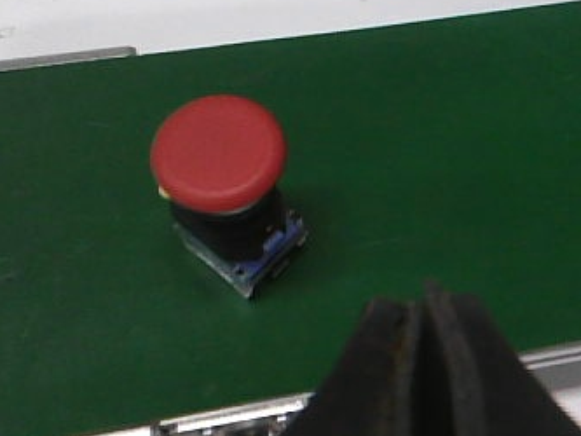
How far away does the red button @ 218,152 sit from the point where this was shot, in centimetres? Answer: 25.2 cm or so.
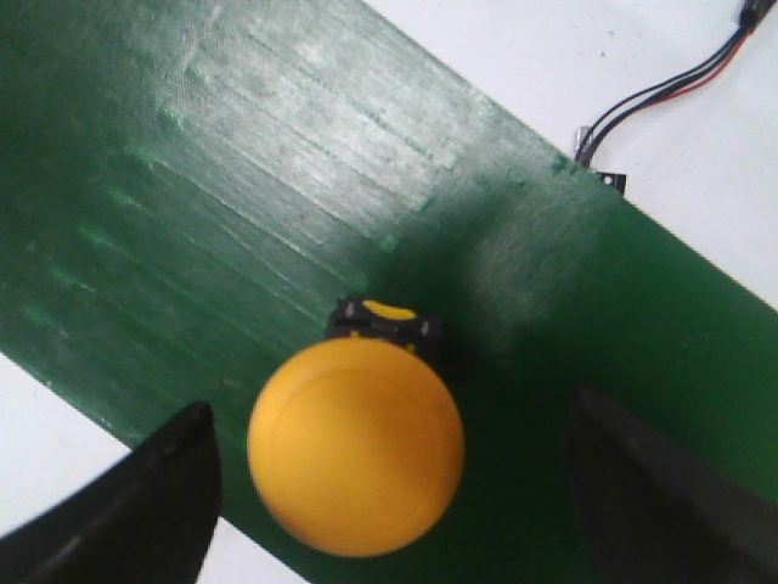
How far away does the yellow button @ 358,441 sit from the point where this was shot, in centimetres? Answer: 10.6 cm or so.
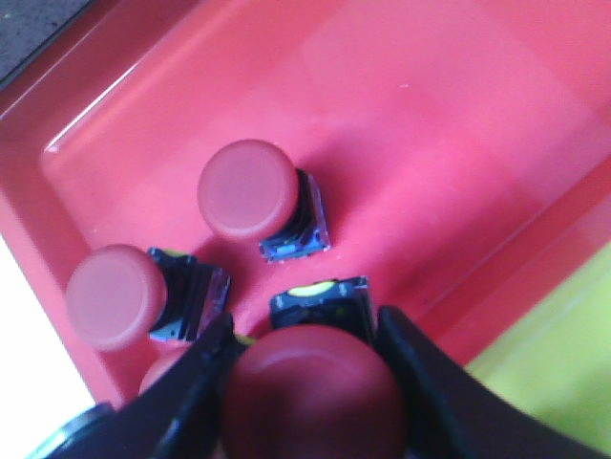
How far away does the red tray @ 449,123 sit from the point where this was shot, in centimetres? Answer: 23.3 cm or so.
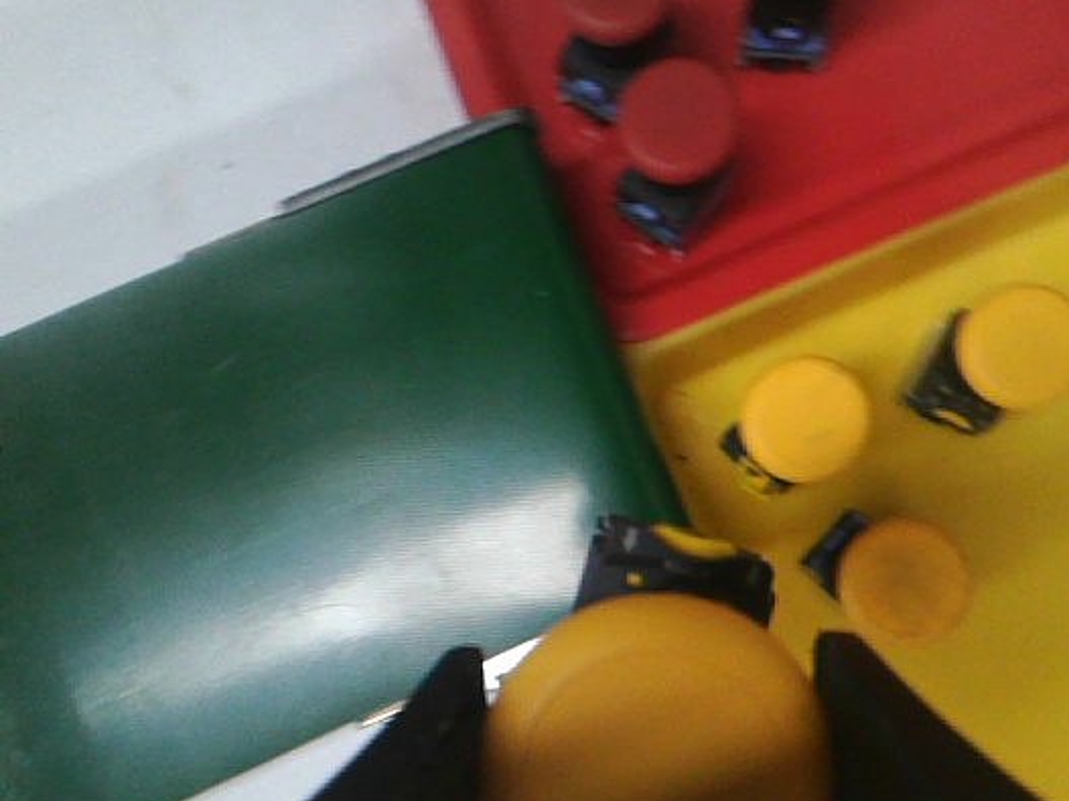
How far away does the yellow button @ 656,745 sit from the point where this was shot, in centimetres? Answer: 9.9 cm or so.
